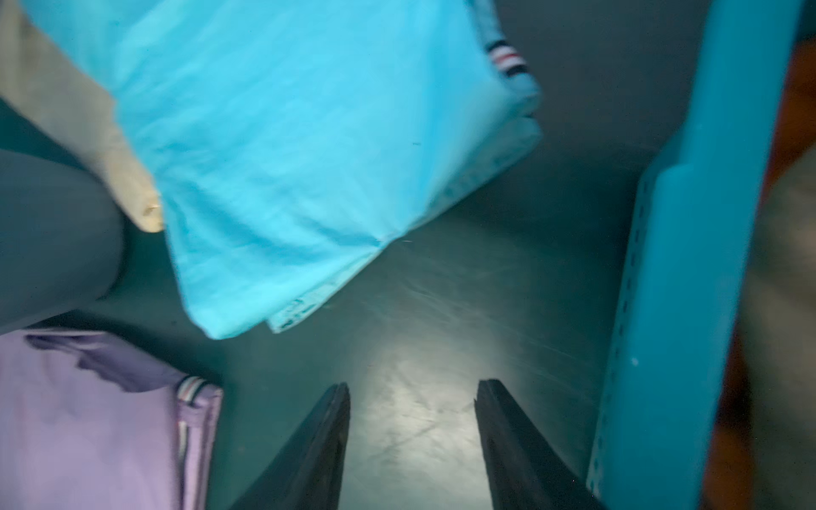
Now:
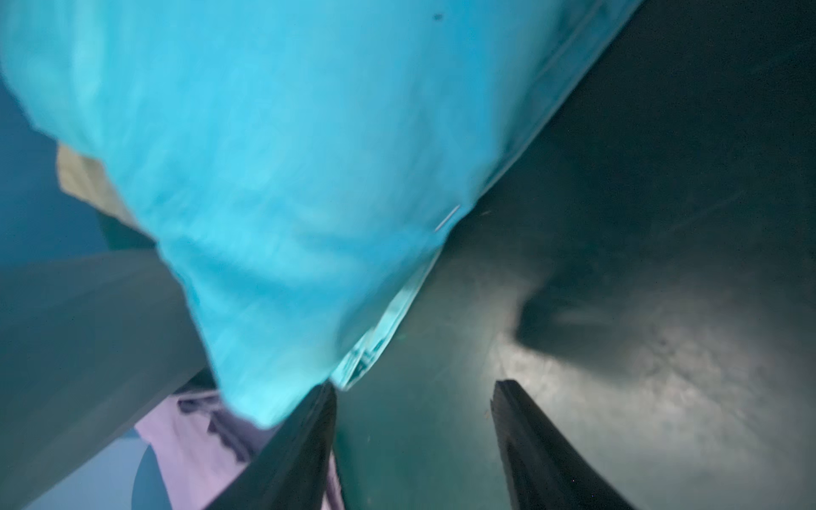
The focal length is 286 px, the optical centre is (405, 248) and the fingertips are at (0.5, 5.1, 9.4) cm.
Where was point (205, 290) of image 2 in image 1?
[201, 225]
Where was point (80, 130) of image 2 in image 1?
[99, 65]
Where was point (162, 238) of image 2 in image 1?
[166, 175]
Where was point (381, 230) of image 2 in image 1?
[352, 230]
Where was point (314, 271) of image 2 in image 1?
[298, 239]
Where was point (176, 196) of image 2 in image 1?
[195, 152]
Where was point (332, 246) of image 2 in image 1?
[318, 228]
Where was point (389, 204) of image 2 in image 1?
[358, 218]
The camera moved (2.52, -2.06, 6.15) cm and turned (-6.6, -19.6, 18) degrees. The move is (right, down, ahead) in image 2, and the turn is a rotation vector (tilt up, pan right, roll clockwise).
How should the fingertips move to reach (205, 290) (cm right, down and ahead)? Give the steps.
In image 1: (201, 225)
Lens distortion: small
With the camera's turn undone = (201, 225) rotated by (6.6, 19.6, -18) degrees = (320, 239)
Shift in x = 320 − 205 = 115 px
Pixels from centre = 320 − 405 = -85 px
Depth = (focal length × move right − pixels from centre × move ahead) / shift = (286 × 2.52 − (-85) × 6.15) / 115 = (720.72 − (-522.75)) / 115 = 1243.47 / 115 = 10.8 cm
Right of the camera = (x − centre x) × depth / focal length = (205 − 405) × 10.8 / 286 = -7.6 cm
Down from the camera = (y − centre y) × depth / focal length = (290 − 248) × 10.8 / 286 = 1.6 cm
Offset = (right, down, depth) − fingertips = (-7.6, 1.6, 10.8) − (0.5, 5.1, 9.4) = (-8.1, -3.5, 1.4) cm
Between the fingers? no
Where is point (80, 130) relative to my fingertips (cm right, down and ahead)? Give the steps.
In image 1: (99, 65)
Lens distortion: small
With the camera's turn undone = (99, 65) rotated by (6.6, 19.6, -18) degrees = (213, 143)
Shift in x = 213 − 80 = 133 px
Pixels from centre = 213 − 405 = -192 px
Depth = (focal length × move right − pixels from centre × move ahead) / shift = (286 × 2.52 − (-192) × 6.15) / 133 = (720.72 − (-1180.8)) / 133 = 1901.52 / 133 = 14.3 cm
Right of the camera ≈ -16.3 cm
Down from the camera ≈ -5.5 cm
Offset = (right, down, depth) − fingertips = (-16.3, -5.5, 14.3) − (0.5, 5.1, 9.4) = (-16.8, -10.6, 4.9) cm
Between the fingers? no
